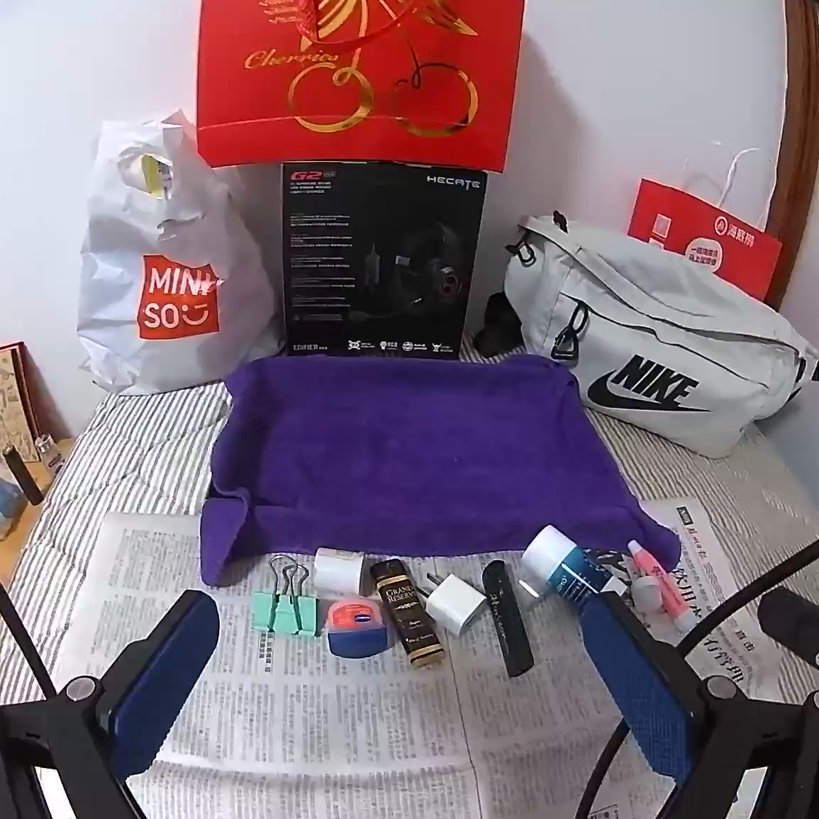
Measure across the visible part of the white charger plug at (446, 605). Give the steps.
Actual span ≈ 3.3 cm
Edge pixels: (435, 622), (463, 580)
Apparent span = √((463 − 435)² + (622 − 580)²) = 50 px
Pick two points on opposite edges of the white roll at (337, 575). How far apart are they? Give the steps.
Actual span ≈ 3.2 cm
Edge pixels: (313, 572), (361, 578)
Apparent span = √((361 − 313)² + (578 − 572)²) = 48 px
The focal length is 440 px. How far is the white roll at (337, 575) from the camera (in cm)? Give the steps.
Distance from the camera = focal length × actual span ÷ apparent span = 440 × 3.2 ÷ 48 = 29.3 cm
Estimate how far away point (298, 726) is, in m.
0.216
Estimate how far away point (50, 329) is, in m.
0.505
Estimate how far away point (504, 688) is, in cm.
24.3
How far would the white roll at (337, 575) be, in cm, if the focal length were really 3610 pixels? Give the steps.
Distance from the camera = focal length × actual span ÷ apparent span = 3610 × 3.2 ÷ 48 = 240.7 cm
